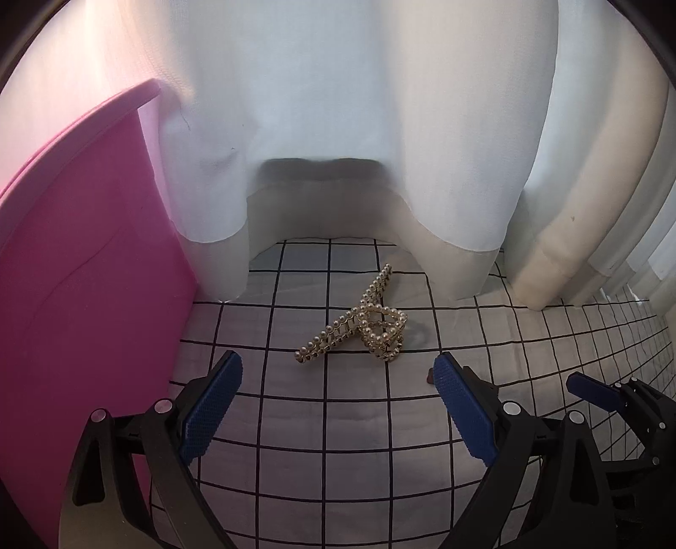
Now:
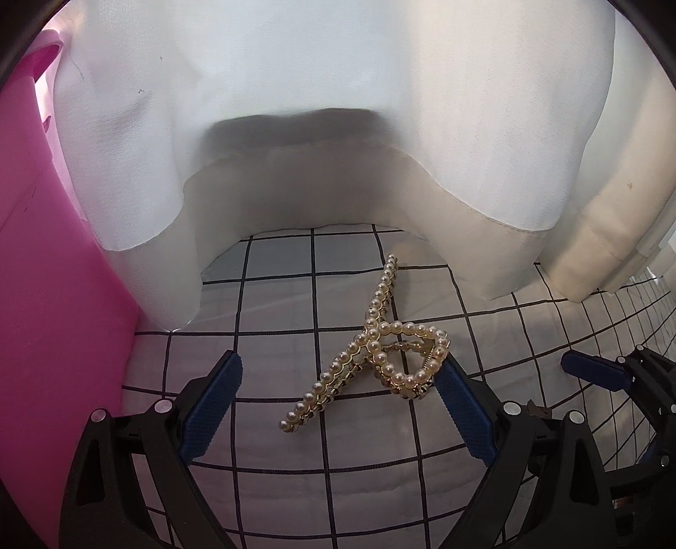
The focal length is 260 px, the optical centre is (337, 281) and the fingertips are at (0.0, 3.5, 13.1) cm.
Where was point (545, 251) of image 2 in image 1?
[510, 268]
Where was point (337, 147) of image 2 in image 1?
[350, 184]
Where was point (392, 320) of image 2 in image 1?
[379, 306]
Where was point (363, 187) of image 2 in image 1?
[368, 213]
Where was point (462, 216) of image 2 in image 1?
[428, 239]
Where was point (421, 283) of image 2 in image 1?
[404, 283]
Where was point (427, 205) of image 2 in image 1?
[409, 229]
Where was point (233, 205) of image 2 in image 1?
[275, 217]
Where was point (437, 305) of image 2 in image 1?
[413, 299]
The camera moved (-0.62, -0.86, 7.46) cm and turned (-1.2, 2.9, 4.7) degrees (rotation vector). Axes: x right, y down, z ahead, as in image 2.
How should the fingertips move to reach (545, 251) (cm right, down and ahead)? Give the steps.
Same point in image 1: (510, 268)
Lens distortion: too large to triangulate
Depth: about 17.1 cm
Right of the camera: about 18.1 cm
Down from the camera: about -2.6 cm
From the fingertips = (right, down, depth) - fingertips = (18.1, -2.6, 17.1) - (0.0, 3.5, 13.1) = (18.1, -6.1, 4.0) cm
If I closed now, would that point be between the fingertips? no
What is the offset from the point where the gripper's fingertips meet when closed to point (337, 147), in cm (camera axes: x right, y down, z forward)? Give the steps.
Same point in image 1: (350, 184)
Lens distortion: too large to triangulate
Depth: about 14.7 cm
Right of the camera: about 0.0 cm
Down from the camera: about -8.4 cm
From the fingertips = (right, down, depth) - fingertips = (0.0, -8.4, 14.7) - (0.0, 3.5, 13.1) = (0.0, -11.9, 1.6) cm
If I closed now, would that point be between the fingertips? no
